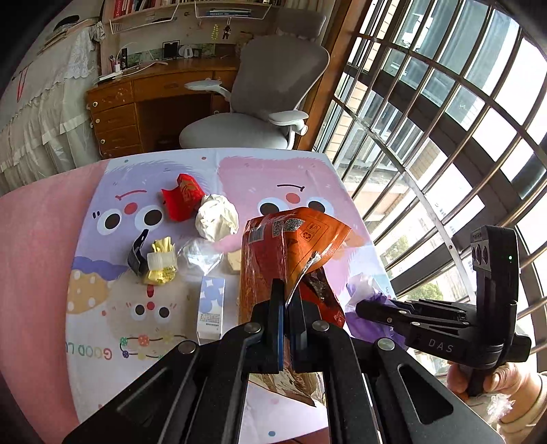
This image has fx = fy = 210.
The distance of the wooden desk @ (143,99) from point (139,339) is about 51 inches.
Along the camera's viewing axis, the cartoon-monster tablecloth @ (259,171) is 20 inches out.
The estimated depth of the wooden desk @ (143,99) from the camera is 33 inches.
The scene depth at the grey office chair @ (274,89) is 33 inches.
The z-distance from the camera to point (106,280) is 11 inches.
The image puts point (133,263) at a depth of 10 inches.
